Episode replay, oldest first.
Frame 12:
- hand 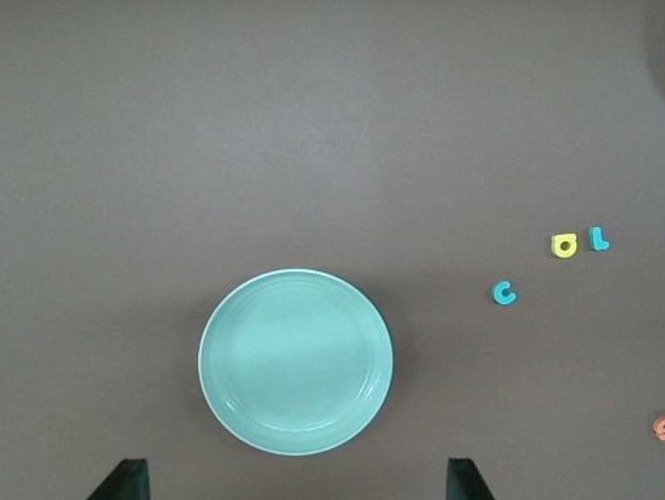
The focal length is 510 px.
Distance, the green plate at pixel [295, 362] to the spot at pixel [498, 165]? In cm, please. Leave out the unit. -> 29.7
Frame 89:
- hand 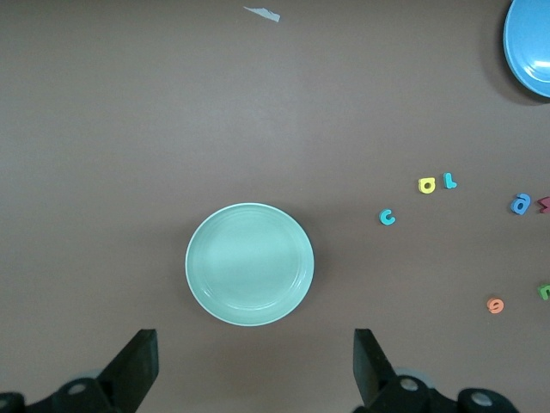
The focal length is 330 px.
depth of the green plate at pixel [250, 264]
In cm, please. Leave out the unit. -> 53.5
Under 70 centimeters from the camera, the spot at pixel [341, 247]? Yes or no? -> yes
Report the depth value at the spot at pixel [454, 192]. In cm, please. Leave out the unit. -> 54.2
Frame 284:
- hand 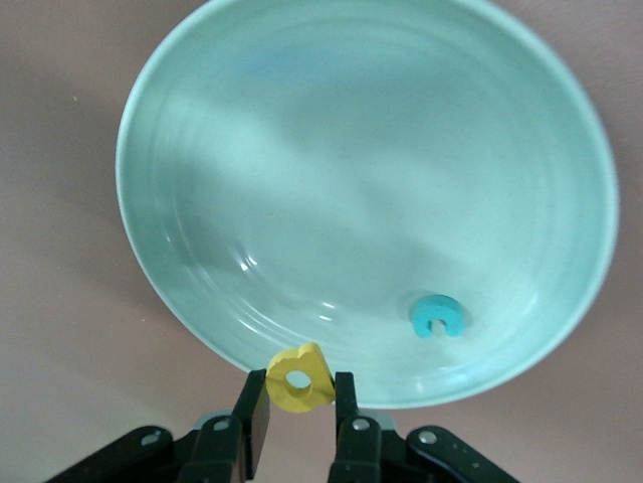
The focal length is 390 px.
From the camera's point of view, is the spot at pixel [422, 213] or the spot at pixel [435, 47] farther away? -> spot at pixel [422, 213]
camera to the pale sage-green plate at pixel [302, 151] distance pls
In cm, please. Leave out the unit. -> 16.3
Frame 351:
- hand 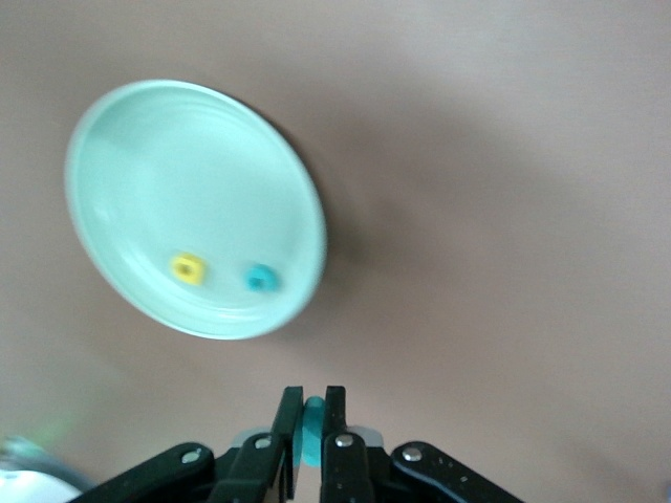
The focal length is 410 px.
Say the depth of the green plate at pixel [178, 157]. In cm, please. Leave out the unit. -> 29.8
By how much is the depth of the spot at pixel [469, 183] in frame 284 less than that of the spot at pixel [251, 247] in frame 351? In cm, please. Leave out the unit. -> 16.3
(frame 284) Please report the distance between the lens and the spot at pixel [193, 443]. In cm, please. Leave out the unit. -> 11.5
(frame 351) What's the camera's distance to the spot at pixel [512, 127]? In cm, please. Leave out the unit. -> 24.6
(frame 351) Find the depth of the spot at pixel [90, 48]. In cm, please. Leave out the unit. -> 27.9
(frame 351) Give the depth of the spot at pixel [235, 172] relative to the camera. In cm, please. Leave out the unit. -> 29.4
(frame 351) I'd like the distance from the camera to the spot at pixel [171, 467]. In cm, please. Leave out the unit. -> 10.3
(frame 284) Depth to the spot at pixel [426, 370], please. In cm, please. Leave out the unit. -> 20.1
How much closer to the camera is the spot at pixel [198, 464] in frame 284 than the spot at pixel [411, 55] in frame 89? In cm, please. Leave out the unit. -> 41.5
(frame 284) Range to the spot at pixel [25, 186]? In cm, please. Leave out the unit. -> 21.0
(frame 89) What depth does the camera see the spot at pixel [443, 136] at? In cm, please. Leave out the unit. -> 52.8
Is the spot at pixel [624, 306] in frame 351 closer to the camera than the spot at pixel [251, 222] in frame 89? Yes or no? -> yes
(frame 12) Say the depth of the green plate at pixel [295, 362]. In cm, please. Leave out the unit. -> 53.2
